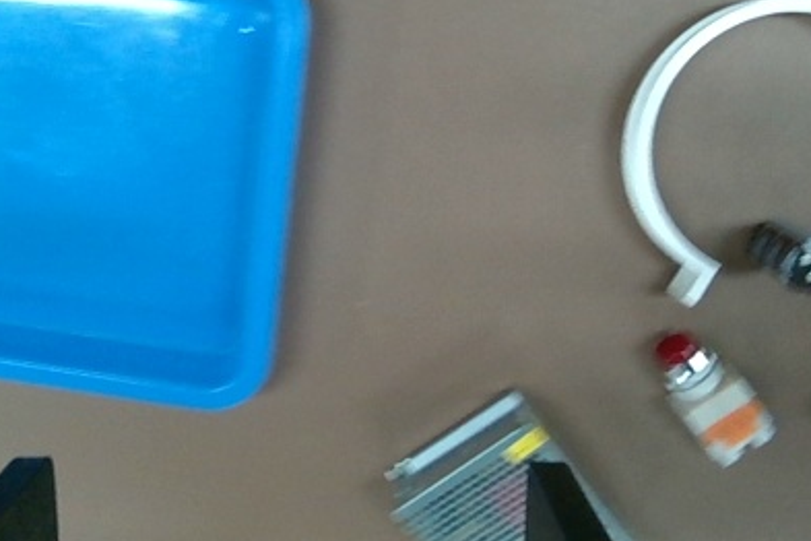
[INFO] forward fingertip travel left to the blue tray at (11, 141): 0.323 m
[INFO] sideways move to the blue tray at (11, 141): 0.189 m to the left
[INFO] Up/down to aim the jaws at the blue tray at (11, 141) (camera frame): Up
